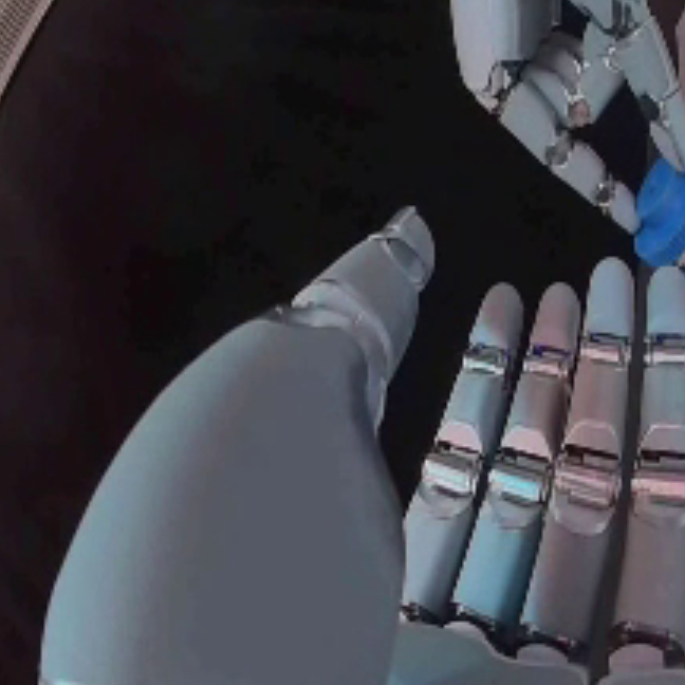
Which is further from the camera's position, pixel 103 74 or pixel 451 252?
pixel 103 74

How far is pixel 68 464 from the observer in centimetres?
67.8

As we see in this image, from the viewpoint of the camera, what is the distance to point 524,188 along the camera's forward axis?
60.7 cm

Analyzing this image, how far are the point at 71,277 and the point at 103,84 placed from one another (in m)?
0.366

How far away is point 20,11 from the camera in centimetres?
84.6

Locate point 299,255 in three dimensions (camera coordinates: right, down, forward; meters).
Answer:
(-0.067, -0.109, 0.661)

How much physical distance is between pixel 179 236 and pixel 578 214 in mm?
652

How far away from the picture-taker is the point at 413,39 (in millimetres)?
689

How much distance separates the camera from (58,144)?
2.650 ft

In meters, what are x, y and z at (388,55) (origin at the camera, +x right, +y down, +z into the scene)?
(0.078, -0.406, 0.693)

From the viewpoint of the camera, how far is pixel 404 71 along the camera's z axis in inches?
26.86

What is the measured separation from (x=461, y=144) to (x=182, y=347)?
0.519m

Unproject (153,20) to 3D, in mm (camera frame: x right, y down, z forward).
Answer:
(-426, -582, 816)

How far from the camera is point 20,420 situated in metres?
0.713

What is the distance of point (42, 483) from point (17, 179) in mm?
574

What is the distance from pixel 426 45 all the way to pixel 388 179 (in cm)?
22.9

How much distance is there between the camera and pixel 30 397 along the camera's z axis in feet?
2.349

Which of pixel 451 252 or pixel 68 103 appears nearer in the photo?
pixel 451 252

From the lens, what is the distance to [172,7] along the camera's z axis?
811mm

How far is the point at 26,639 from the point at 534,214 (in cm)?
106.4
